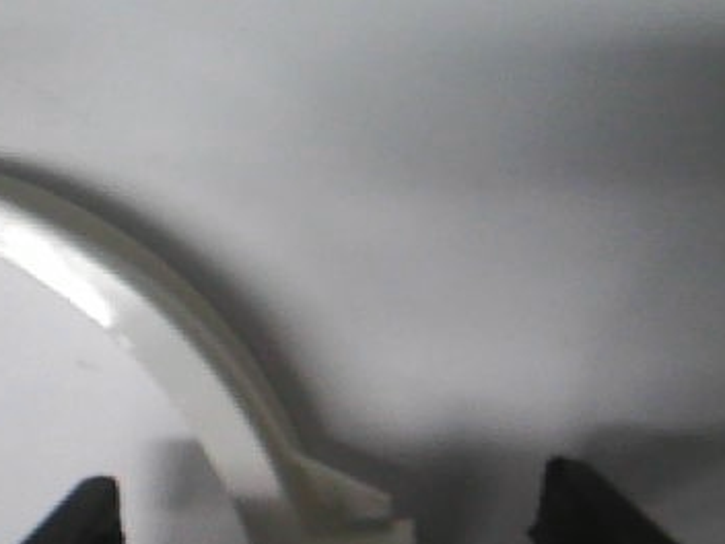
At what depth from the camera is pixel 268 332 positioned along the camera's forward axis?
0.445ft

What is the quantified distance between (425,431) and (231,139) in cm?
4.7

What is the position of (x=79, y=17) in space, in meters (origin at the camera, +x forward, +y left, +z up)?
(0.132, 0.037, 0.033)

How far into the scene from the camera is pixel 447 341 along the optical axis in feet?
0.446

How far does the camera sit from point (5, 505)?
13.9 cm

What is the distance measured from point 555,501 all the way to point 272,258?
1.95 inches

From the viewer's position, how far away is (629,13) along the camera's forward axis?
133 mm

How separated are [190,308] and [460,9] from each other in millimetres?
52

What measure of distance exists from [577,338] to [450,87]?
0.123 feet

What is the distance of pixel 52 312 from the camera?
0.446ft

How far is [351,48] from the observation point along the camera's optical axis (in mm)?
133

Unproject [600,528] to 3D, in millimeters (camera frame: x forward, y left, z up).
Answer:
(97, -22, -24)

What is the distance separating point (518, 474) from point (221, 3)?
2.92 inches

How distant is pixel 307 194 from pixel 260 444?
35mm

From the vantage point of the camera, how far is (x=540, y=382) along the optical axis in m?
0.137

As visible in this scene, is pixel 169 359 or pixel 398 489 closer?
pixel 169 359

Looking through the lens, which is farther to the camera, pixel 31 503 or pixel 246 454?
pixel 31 503

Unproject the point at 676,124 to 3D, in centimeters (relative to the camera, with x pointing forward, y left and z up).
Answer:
(13.4, -4.1, 1.9)

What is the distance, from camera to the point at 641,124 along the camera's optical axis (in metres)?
0.134

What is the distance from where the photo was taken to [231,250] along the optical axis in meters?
0.134
